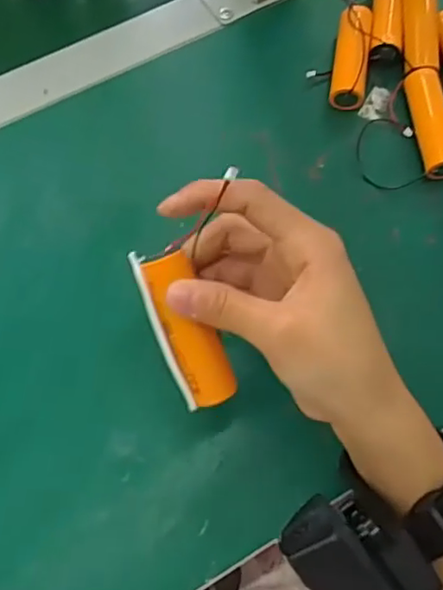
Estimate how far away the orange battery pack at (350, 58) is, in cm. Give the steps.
Opposite edges: (357, 4), (344, 111)
True size: about 7.3 cm
Size in the image = sqrt((357 - 344)^2 + (111 - 4)^2) = 108 px
Focal length: about 590 px
Distance from the camera = focal length * true size / size in the image = 590 * 7.3 / 108 = 39.9 cm
